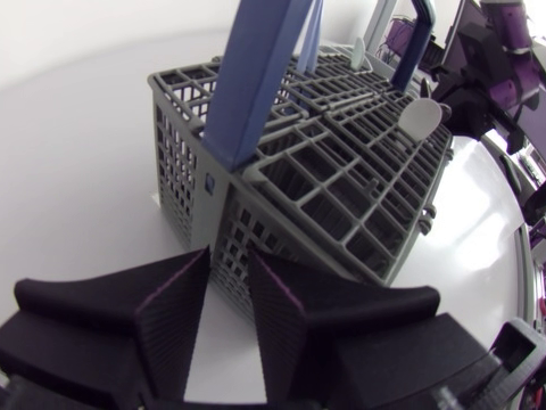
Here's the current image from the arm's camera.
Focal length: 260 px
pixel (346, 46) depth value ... 57 cm
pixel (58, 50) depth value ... 28 cm
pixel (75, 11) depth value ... 25 cm
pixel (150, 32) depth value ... 42 cm
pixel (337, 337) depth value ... 4 cm
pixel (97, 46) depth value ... 34 cm
